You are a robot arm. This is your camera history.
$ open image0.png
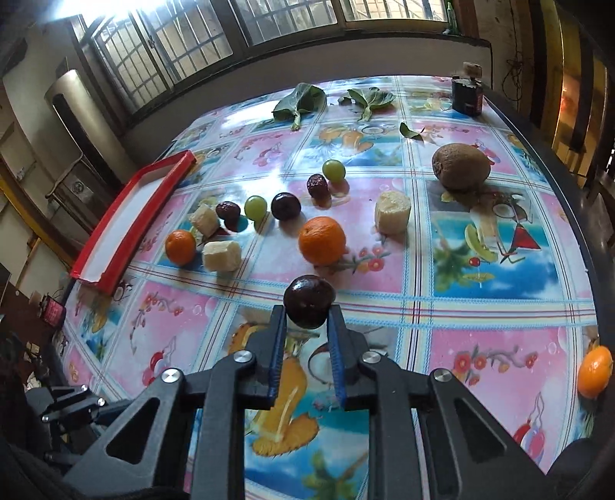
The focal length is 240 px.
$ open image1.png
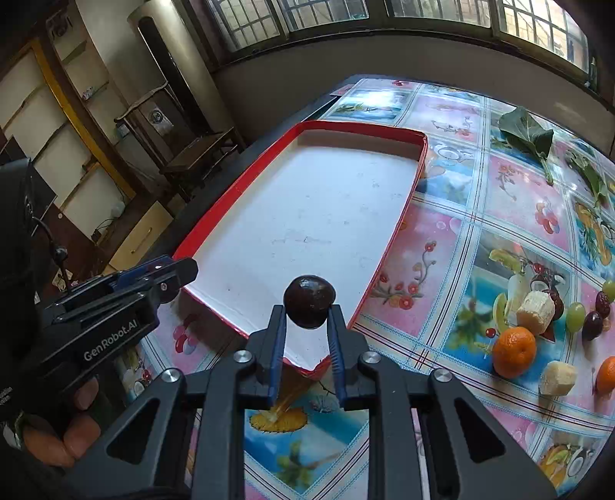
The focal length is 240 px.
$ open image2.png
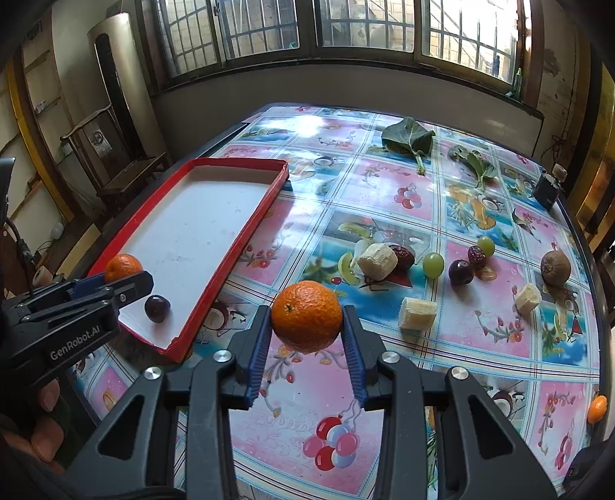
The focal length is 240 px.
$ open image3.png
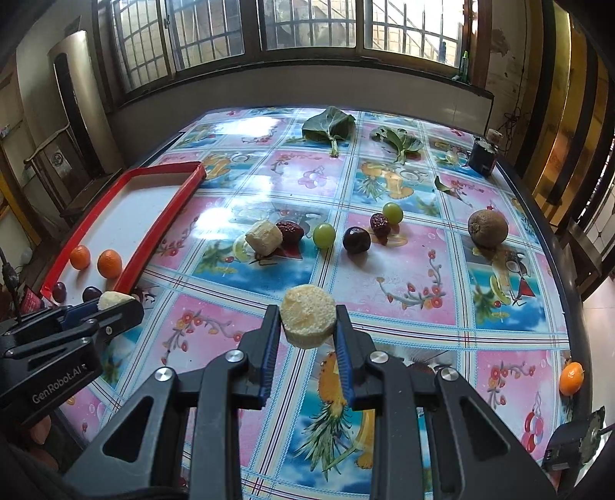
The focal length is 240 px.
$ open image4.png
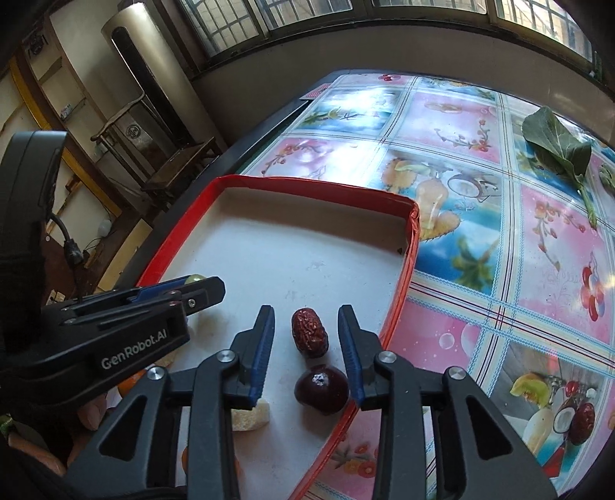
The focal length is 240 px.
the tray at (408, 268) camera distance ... 116 millimeters
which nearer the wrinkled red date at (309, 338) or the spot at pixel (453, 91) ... the wrinkled red date at (309, 338)
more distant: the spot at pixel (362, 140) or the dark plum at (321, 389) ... the spot at pixel (362, 140)
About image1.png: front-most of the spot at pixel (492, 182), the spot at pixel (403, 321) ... the spot at pixel (403, 321)
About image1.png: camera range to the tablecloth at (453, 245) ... 185 millimeters
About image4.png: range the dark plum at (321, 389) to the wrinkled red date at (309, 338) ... 28 millimeters
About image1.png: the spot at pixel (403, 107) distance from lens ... 345 millimeters
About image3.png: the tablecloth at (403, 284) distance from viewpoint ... 211 millimeters
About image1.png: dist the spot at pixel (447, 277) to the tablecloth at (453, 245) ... 34 millimeters
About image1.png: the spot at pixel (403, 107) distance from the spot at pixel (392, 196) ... 250 millimeters
